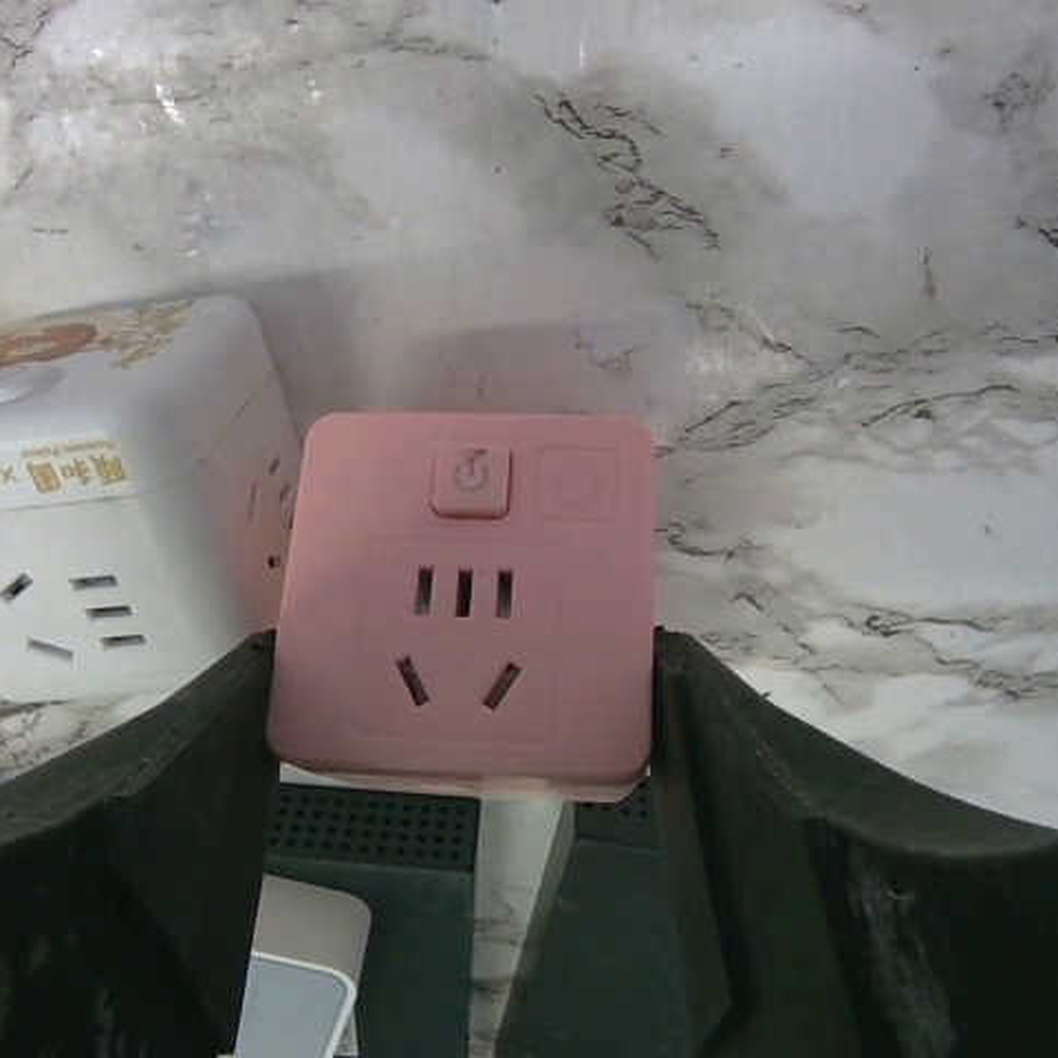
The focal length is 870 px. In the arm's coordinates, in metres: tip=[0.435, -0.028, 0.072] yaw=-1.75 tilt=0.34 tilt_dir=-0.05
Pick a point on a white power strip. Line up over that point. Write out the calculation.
White power strip: pixel (84, 483)
Where the gripper would land: (482, 648)
Offset right in the picture ≈ -0.060 m
Offset up in the picture ≈ 0.033 m
Picture right, in the arm's axes = (cos(yaw), sin(yaw)) = (cos(-1.75), sin(-1.75)) = (-0.178, -0.984)
Picture up, in the arm's axes = (-sin(yaw), cos(yaw)) = (0.984, -0.178)
Move = offset right · picture right + offset up · picture up = -0.060 · (-0.178, -0.984) + 0.033 · (0.984, -0.178) = (0.043, 0.053) m
New position = tip + move = (0.435, -0.028) + (0.043, 0.053) = (0.478, 0.025) m
Distance to move = √(0.043² + 0.053²) = 0.068 m
Lined up before the move (within 0.02 m)? 0.068 ≥ 0.02, so no
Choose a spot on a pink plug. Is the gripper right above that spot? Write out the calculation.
Pink plug: pixel (468, 611)
Where the gripper would land: (482, 648)
Offset right in the picture ≈ -0.001 m
Offset up in the picture ≈ 0.014 m
Picture right, in the arm's axes = (cos(yaw), sin(yaw)) = (cos(-1.75), sin(-1.75)) = (-0.178, -0.984)
Picture up, in the arm's axes = (-sin(yaw), cos(yaw)) = (0.984, -0.178)
Move = offset right · picture right + offset up · picture up = -0.001 · (-0.178, -0.984) + 0.014 · (0.984, -0.178) = (0.014, -0.002) m
New position = tip + move = (0.435, -0.028) + (0.014, -0.002) = (0.449, -0.030) m
Distance to move = √(0.014² + (-0.002)²) = 0.014 m
Lined up (within 0.02 m)? 0.014 < 0.02, so yes
